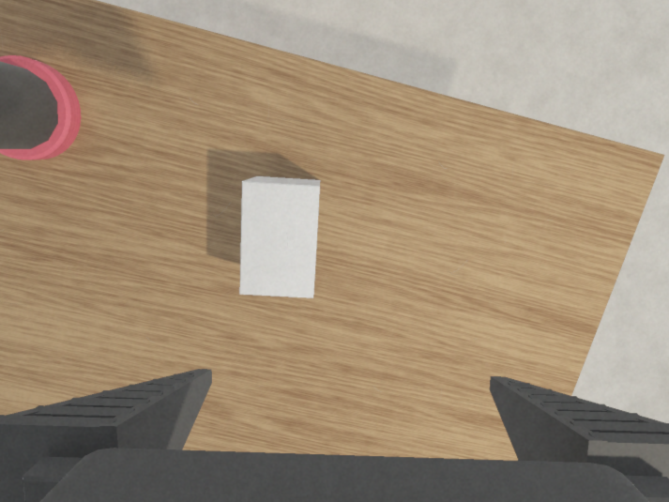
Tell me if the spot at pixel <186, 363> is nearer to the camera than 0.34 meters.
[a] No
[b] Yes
[a] No
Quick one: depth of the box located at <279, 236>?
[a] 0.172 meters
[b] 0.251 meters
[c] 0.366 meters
[c] 0.366 meters
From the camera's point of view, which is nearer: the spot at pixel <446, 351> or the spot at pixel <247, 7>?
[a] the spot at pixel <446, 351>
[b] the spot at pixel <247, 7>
[a] the spot at pixel <446, 351>
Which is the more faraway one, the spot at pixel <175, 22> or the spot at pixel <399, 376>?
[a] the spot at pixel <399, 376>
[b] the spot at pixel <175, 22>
[a] the spot at pixel <399, 376>
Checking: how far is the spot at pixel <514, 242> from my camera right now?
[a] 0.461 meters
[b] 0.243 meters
[a] 0.461 meters
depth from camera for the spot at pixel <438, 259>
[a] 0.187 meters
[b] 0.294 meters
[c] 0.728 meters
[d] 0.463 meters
[d] 0.463 meters
